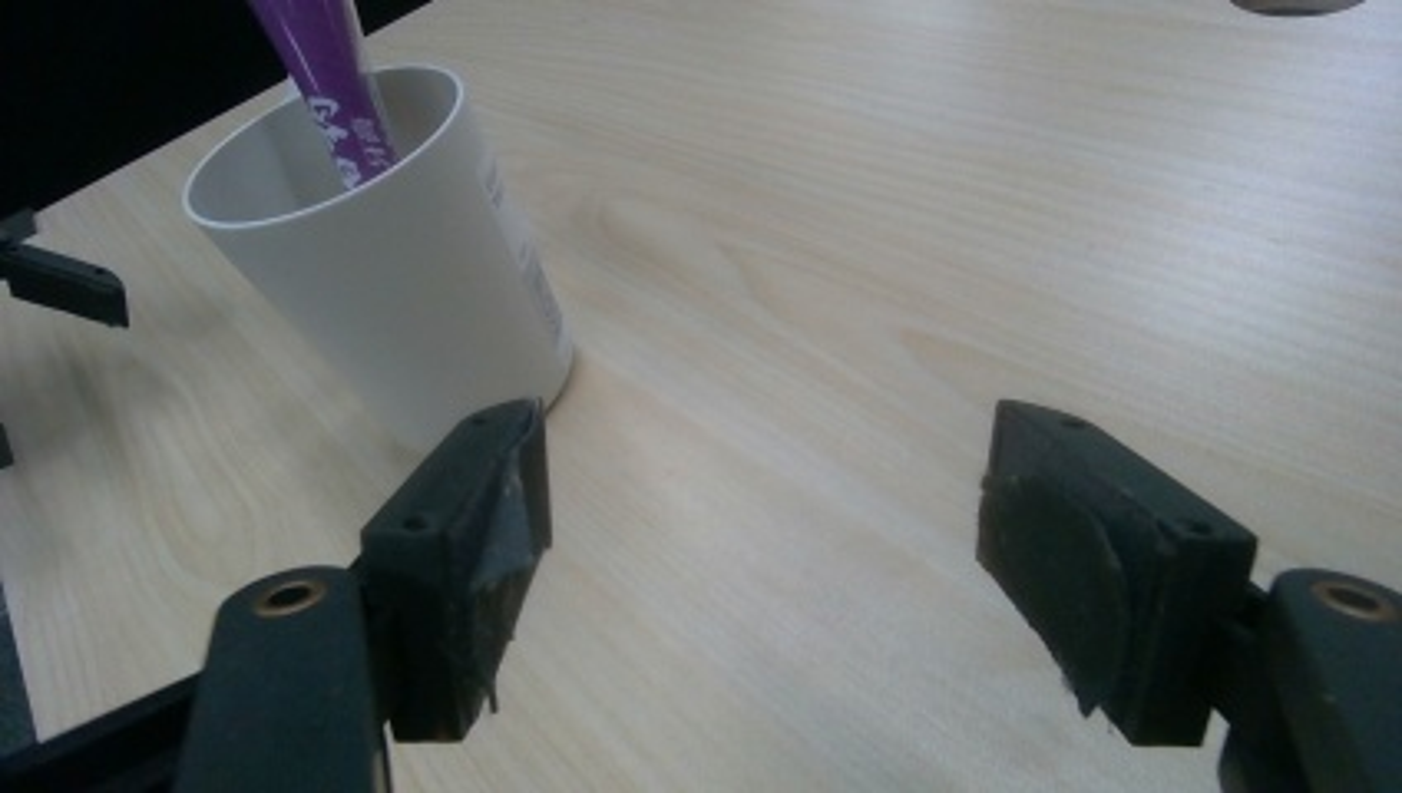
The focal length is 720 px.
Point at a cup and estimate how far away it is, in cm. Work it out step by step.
Pixel: (391, 265)
Edges: (281, 312), (514, 209)
Apparent span = √((514 − 281)² + (312 − 209)²) = 255 px
Actual span ≈ 6.7 cm
Distance = focal length × actual span / apparent span = 720 × 6.7 / 255 = 18.9 cm
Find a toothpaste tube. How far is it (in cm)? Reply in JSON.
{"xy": [342, 87], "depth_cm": 18.0}
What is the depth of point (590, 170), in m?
0.342
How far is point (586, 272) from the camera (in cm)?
29.0
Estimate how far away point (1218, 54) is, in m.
0.296
